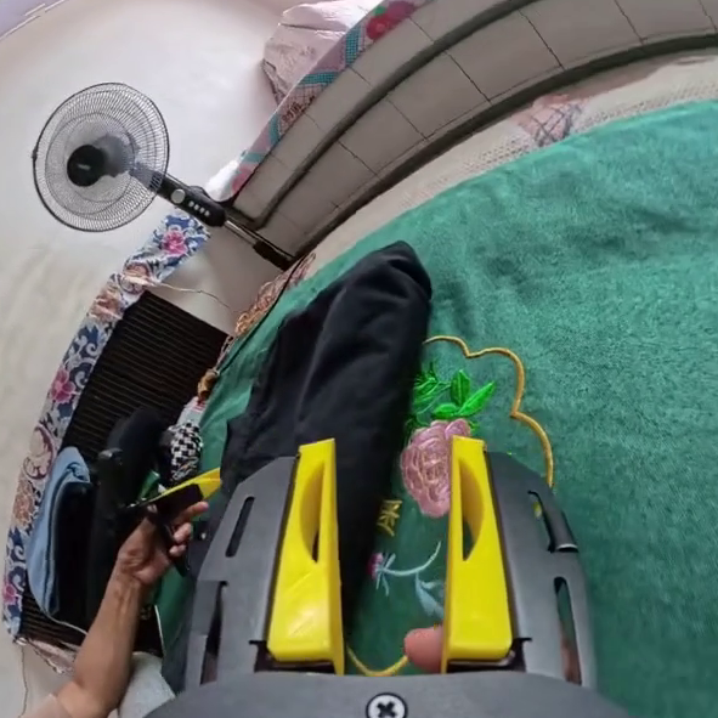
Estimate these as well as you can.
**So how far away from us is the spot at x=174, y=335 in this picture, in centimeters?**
approx. 135.3 cm

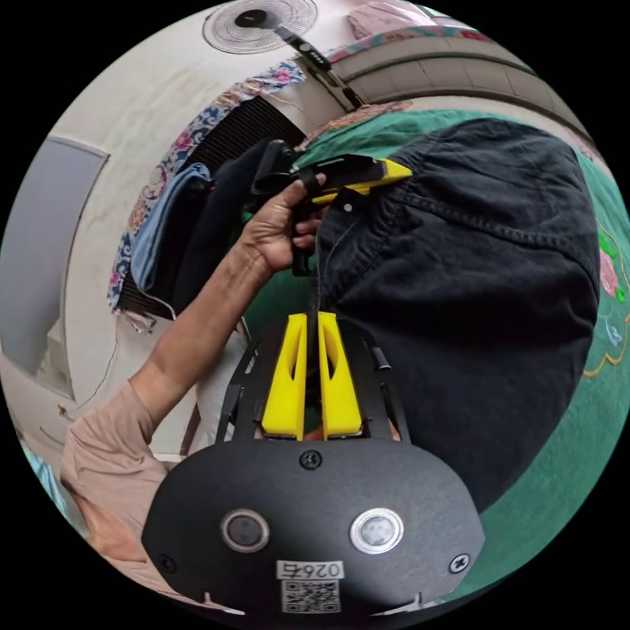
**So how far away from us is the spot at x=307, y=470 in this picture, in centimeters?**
approx. 4.2 cm

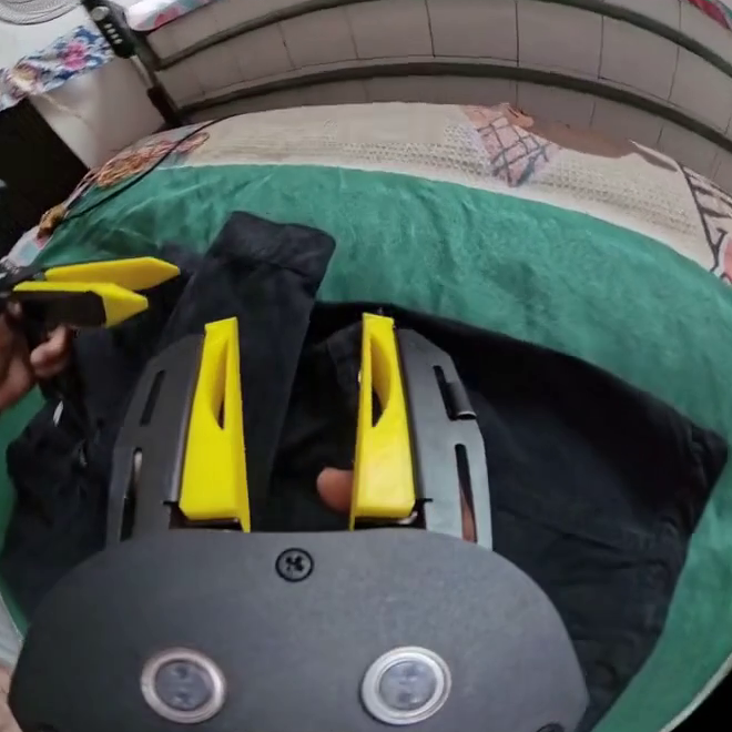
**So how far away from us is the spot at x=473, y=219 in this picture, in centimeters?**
approx. 29.2 cm

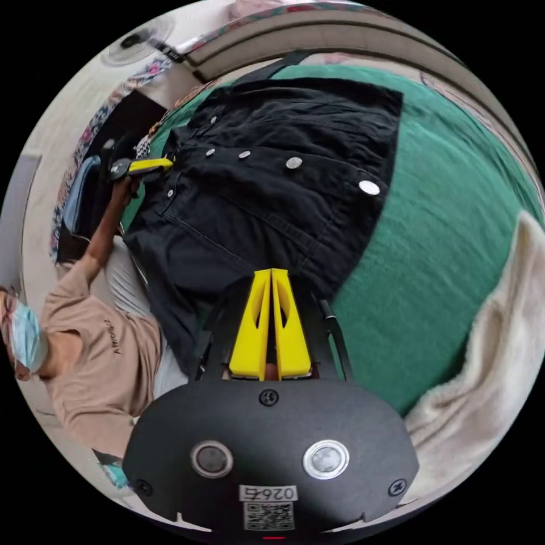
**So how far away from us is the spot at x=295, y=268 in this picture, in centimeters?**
approx. 19.5 cm

